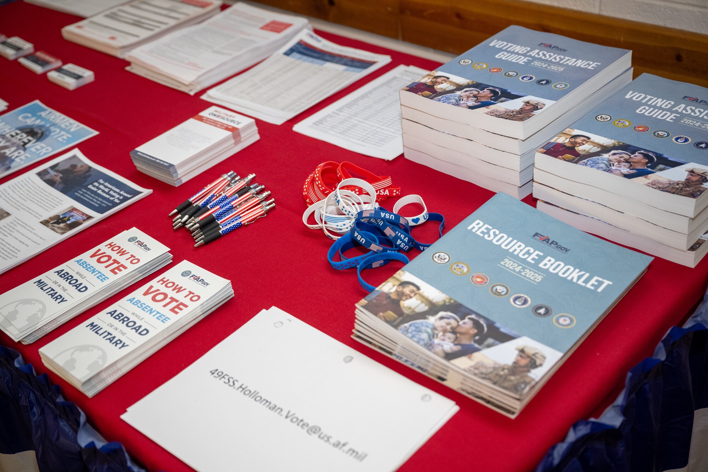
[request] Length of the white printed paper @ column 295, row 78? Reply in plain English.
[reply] The physical length of the white printed paper @ column 295, row 78 comes to roughly 0.32 meters.
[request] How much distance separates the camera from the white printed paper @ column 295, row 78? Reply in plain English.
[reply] The z-distance from the camera to the white printed paper @ column 295, row 78 is 1.54 meters.
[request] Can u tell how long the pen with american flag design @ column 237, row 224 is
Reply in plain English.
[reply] The maximum extent of the pen with american flag design @ column 237, row 224 is roughly 0.12 meters.
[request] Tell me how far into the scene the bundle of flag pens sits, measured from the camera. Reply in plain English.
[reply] The depth of the bundle of flag pens is 1.25 meters.
